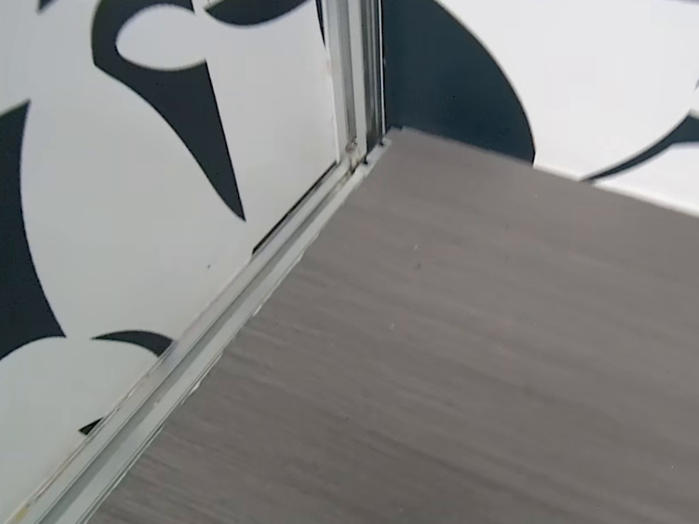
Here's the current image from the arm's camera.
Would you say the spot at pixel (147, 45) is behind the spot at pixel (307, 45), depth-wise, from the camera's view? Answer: Nope.
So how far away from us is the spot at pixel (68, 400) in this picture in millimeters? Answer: Roughly 340mm.
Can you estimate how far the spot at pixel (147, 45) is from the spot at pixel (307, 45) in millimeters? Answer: Roughly 151mm.
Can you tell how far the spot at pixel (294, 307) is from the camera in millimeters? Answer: Roughly 348mm.
